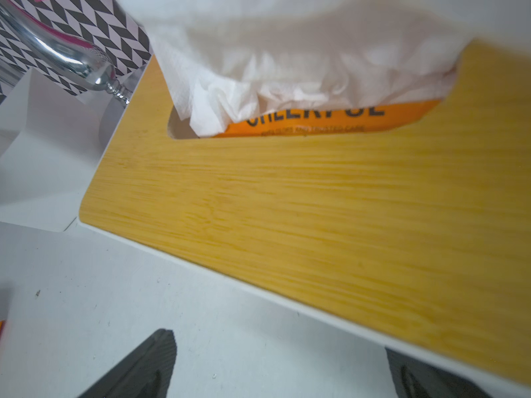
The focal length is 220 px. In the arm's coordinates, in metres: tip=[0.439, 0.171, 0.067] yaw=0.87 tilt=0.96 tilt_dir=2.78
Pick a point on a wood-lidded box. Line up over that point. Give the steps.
Wood-lidded box: at (311, 214)
Where the gripper would land: (302, 328)
Offset right in the picture ≈ 0.031 m
Offset up in the picture ≈ 0.034 m
Picture right, in the arm's axes = (cos(yaw), sin(yaw)) = (cos(0.87), sin(0.87)) = (0.645, 0.764)
Picture up, in the arm's axes = (-sin(yaw), cos(yaw)) = (-0.764, 0.645)
Move = offset right × picture right + offset up × picture up = 0.031 × (0.645, 0.764) + 0.034 × (-0.764, 0.645) = (-0.006, 0.046) m
New position = tip + move = (0.439, 0.171) + (-0.006, 0.046) = (0.433, 0.217) m
Length of the move = √((-0.006)² + 0.046²) = 0.046 m
Lined up to begin with (within 0.02 m)? 0.046 ≥ 0.02, so no
